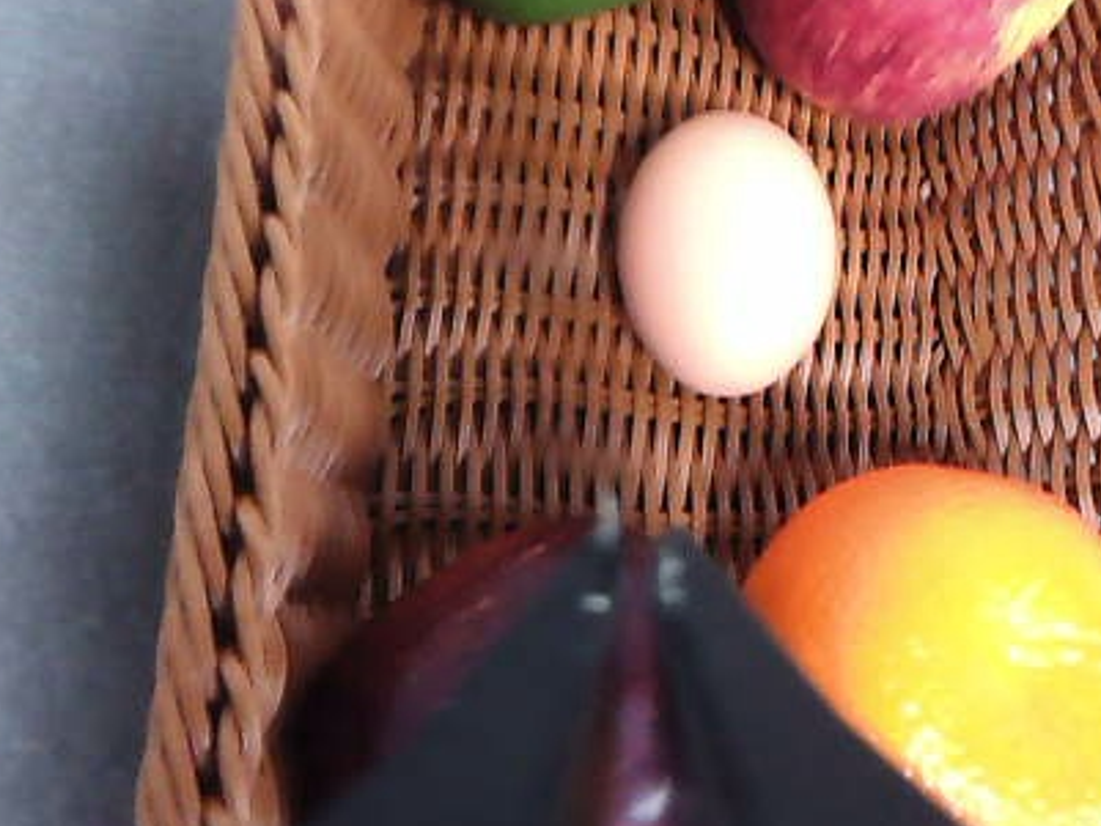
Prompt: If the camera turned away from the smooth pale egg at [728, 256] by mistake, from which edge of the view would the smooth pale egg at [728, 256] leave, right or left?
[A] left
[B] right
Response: B

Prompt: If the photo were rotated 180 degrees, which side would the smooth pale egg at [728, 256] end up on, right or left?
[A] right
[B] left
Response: B

